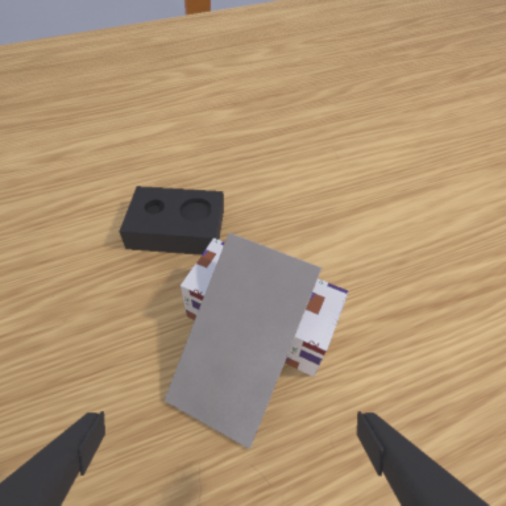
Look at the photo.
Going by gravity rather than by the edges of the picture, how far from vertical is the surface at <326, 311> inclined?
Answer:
90°.
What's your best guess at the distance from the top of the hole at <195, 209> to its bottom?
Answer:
0.5 centimeters.
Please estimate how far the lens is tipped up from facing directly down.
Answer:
38°.
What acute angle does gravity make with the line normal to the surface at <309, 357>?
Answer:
90°.
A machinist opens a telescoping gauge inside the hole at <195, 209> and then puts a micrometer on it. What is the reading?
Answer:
2.6 centimeters.
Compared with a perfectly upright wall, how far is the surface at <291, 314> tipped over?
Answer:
53°.
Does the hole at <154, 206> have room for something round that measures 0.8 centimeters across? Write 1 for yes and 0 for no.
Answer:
1
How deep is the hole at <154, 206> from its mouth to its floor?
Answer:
0.7 centimeters.
